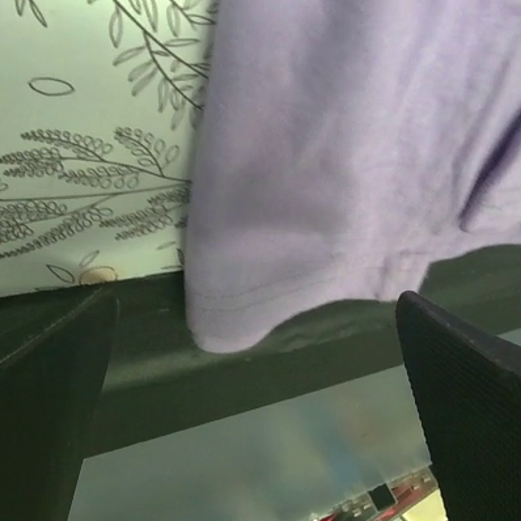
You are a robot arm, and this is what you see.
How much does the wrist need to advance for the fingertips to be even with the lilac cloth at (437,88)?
0.042 meters
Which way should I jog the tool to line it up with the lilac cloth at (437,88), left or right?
Right
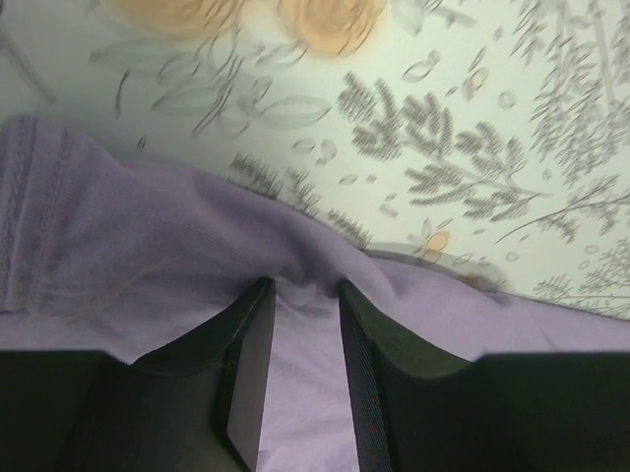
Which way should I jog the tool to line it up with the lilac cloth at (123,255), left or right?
Left
